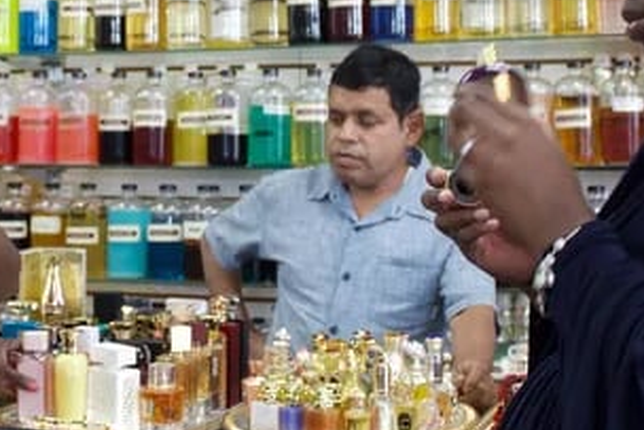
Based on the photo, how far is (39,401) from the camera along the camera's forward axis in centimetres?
271

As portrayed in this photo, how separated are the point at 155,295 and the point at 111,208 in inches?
12.4

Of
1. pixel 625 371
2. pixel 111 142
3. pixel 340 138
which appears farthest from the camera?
pixel 111 142

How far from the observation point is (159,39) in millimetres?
4347

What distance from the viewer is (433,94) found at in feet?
13.4

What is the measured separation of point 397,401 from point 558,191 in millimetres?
1394

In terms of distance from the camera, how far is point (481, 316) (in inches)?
137

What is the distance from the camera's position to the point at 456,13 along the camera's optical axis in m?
4.09

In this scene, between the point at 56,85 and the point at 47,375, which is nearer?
the point at 47,375

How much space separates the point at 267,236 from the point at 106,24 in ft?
3.20

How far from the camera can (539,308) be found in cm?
135

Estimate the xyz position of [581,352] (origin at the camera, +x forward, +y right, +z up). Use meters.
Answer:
(1.19, 0.22, -0.12)

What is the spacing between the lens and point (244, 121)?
4.29m

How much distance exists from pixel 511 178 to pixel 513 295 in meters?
2.76

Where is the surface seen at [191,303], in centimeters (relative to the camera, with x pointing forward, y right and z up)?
(306, -29, -20)

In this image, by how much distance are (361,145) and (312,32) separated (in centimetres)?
65

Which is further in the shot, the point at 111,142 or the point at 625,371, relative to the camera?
the point at 111,142

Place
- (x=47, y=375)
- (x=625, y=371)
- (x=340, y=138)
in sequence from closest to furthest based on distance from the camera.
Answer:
(x=625, y=371), (x=47, y=375), (x=340, y=138)

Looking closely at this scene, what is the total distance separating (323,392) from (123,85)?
2120 mm

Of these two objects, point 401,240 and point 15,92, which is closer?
point 401,240

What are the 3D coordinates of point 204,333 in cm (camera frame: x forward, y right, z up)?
(286, -24, -25)

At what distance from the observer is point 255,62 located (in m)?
4.41

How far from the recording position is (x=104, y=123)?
437cm
